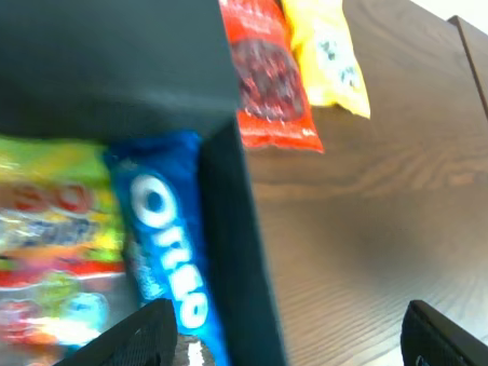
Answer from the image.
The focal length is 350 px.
[request] Which side of the blue packet located at column 150, row 162, left or right, should a spoon go if it must sit between the blue packet located at column 150, row 162 and the yellow packet located at column 321, row 36 in the picture?
[reply] right
[request] To set a cup down as far from the yellow packet located at column 321, row 36 as possible, which side of the image should it go on, right or left?
[reply] left
[request] If you covered the left half of this photo with your hand, would most of the blue packet located at column 150, row 162 still be visible?
[reply] no
[request] If this image were a map with north pointing down, which of the yellow packet located at column 321, row 36 or the blue packet located at column 150, row 162 would lie further north?
[reply] the blue packet
[request] Which of the blue packet located at column 150, row 162 or the yellow packet located at column 321, row 36 would a ball rolled straight from the camera at constant speed hit first, if aimed at each in turn?
[reply] the blue packet
[request] Would a camera move just long enough to touch the yellow packet located at column 321, row 36 be too short to touch the blue packet located at column 150, row 162?
[reply] no
